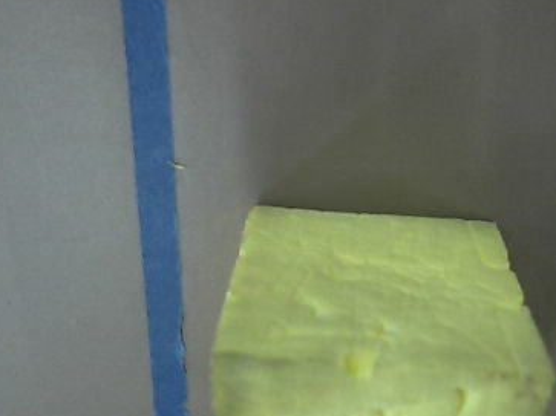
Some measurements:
lens-to-block at column 377, row 395 distance:
12.7 centimeters
the point at column 141, row 373 depth (from camera):
20.3 centimeters
foreground pick, the point at column 239, row 340 vs the point at column 258, row 127:
the point at column 239, row 340
line length the point at column 0, row 130 to the block at column 377, row 395:
11.0 centimeters
more distant of the point at column 285, row 341 / the point at column 0, row 130:
the point at column 0, row 130
the point at column 382, row 175 distance from viewpoint:
17.2 centimeters
the point at column 72, row 285 depth estimate:
19.2 centimeters
